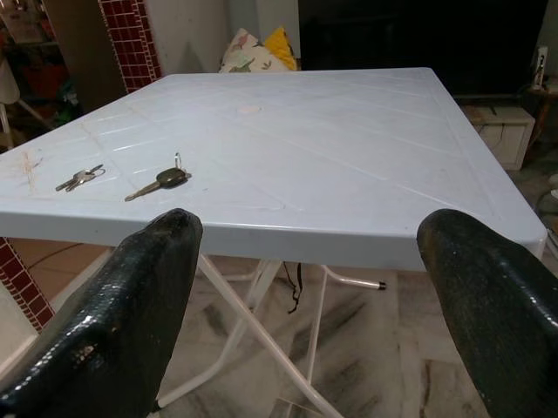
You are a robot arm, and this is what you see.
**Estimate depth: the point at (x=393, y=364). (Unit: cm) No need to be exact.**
around 93 centimeters

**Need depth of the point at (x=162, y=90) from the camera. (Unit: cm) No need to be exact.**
around 91 centimeters

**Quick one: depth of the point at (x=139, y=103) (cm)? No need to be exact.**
around 83 centimeters

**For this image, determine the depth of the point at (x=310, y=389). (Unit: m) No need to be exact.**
around 0.77 meters

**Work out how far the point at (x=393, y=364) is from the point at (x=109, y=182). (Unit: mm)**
around 838 millimeters

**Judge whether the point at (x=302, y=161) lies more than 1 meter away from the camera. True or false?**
false

